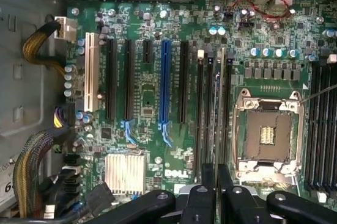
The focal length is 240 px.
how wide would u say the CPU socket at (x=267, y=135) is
Roughly 8 cm.
